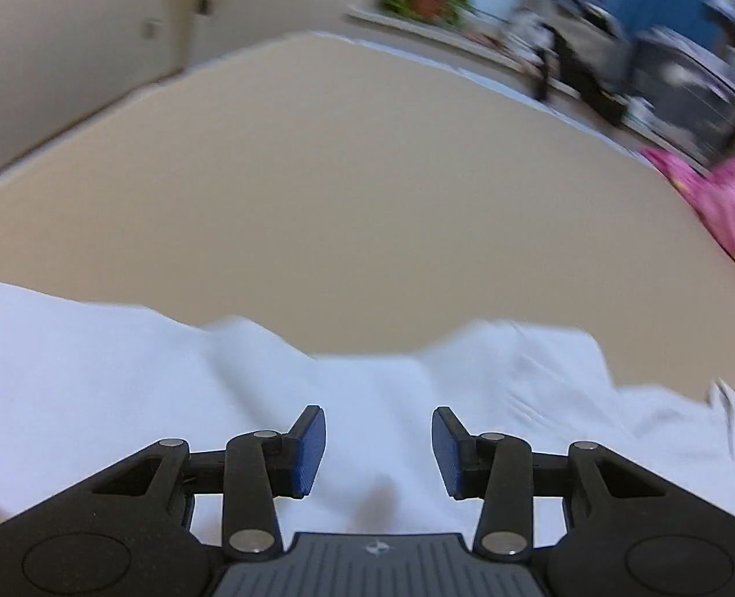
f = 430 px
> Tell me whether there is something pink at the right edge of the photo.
Yes, there is.
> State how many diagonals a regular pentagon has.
A regular pentagon has five diagonals.
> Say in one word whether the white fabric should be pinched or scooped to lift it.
Pinched
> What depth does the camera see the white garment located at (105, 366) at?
0.193 metres
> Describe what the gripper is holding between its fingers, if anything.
The gripper isn't holding anything; its fingers are open.
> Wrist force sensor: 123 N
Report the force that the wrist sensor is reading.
123 N
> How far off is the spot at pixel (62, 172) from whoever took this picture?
0.324 metres
